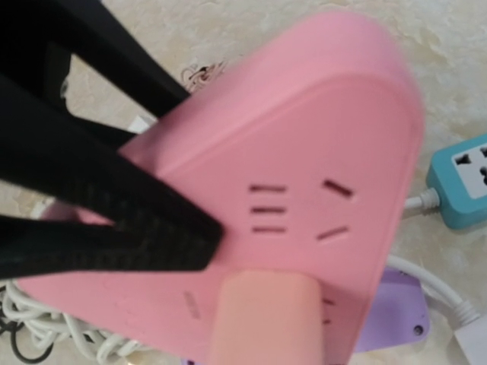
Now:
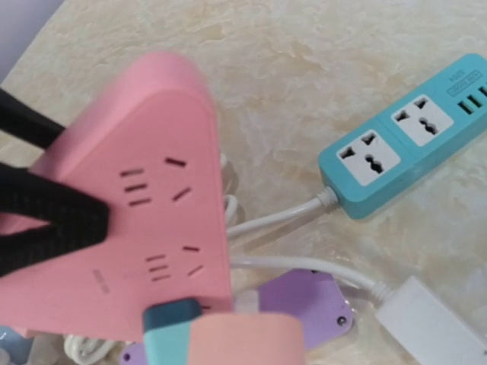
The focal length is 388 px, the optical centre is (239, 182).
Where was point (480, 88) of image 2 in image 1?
out of view
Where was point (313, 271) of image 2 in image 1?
[402, 273]
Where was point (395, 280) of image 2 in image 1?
[475, 301]
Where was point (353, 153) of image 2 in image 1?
[468, 161]
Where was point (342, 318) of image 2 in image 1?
[418, 328]
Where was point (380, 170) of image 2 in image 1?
out of view
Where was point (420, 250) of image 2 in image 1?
out of view
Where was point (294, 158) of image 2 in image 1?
hidden
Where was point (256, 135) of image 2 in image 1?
hidden
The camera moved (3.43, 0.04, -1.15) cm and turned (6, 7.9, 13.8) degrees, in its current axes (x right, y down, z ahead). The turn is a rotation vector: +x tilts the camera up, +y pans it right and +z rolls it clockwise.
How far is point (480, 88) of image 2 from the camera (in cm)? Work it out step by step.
In image 1: out of view, so can't triangulate
Depth ≈ 25.7 cm
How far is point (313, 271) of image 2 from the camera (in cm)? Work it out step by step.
In image 1: (402, 273)
Lens distortion: too large to triangulate
Depth ≈ 24.0 cm
